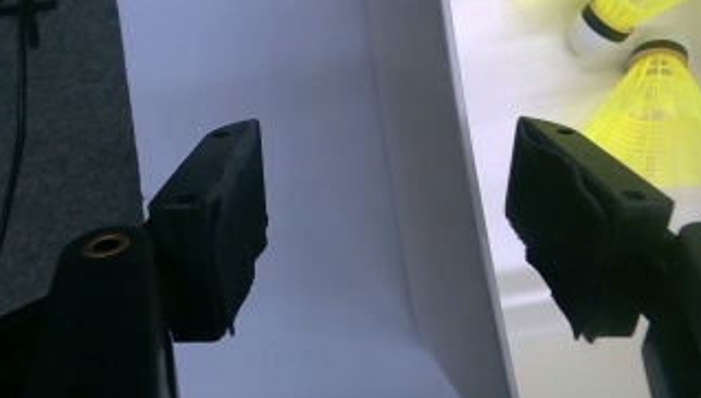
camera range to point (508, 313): 9.9 in
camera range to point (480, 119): 10.0 in
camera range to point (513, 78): 10.0 in
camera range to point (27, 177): 34.4 in
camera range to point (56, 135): 34.6 in
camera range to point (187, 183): 3.2 in
